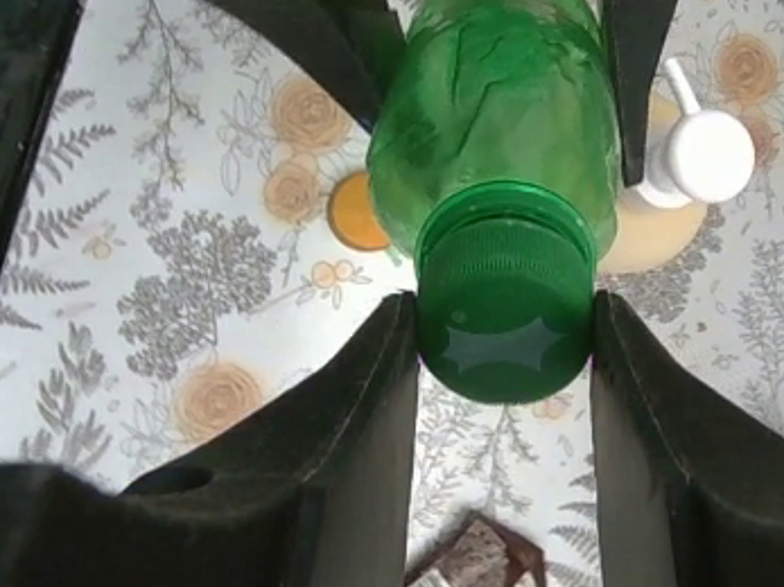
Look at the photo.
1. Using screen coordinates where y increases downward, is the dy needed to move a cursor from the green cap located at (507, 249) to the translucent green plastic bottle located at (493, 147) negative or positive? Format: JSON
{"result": "negative"}
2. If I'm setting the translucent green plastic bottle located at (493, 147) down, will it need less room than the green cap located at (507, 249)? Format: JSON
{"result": "no"}
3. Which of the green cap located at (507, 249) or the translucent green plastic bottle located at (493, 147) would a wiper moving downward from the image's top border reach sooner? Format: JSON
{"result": "the translucent green plastic bottle"}
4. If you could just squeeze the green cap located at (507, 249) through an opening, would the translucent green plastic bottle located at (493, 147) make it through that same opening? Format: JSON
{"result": "no"}
